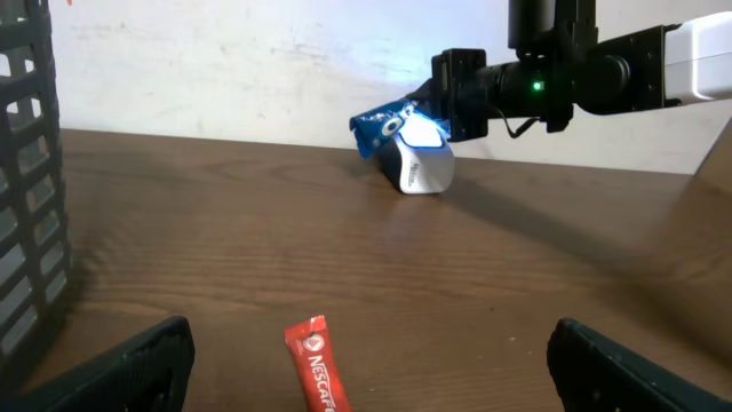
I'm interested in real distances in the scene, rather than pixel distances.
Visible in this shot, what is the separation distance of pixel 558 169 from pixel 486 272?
446 mm

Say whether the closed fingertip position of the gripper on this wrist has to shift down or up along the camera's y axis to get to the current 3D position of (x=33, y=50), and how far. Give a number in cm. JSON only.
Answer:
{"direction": "up", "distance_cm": 11.0}

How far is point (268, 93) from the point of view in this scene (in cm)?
56.2

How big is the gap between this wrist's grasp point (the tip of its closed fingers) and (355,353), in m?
0.216

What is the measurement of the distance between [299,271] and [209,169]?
226 mm

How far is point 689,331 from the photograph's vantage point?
1.283 ft

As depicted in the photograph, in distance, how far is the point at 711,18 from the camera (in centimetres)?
24.5

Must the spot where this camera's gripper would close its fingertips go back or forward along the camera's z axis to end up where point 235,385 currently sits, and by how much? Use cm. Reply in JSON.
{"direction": "forward", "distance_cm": 15.8}

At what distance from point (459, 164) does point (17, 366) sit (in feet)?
2.018

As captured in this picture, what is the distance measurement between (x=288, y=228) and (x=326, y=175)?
0.480 ft

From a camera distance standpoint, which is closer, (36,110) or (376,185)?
(36,110)

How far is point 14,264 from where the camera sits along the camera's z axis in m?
0.190

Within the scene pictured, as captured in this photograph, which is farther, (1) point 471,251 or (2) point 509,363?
(1) point 471,251

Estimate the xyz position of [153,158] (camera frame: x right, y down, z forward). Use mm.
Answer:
(-288, -65, 494)

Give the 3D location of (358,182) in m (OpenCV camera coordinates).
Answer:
(-0.015, -0.036, 0.543)

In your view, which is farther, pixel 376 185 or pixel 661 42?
pixel 376 185

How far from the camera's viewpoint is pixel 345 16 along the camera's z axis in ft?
1.741

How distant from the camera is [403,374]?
0.938 feet

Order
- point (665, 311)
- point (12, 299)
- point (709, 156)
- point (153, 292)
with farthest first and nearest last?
point (709, 156), point (665, 311), point (153, 292), point (12, 299)

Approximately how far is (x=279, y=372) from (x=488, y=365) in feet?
0.555

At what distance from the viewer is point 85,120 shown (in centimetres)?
52.6

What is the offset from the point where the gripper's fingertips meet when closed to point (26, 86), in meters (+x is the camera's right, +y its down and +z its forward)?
(-0.165, -0.092, 0.083)

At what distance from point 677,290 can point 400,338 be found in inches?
14.95

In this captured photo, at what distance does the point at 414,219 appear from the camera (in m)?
0.483

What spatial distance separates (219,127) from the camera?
57.2 centimetres

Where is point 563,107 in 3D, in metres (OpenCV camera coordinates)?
(0.168, -0.086, 0.319)

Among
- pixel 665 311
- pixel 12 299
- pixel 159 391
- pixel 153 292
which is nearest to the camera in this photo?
pixel 159 391
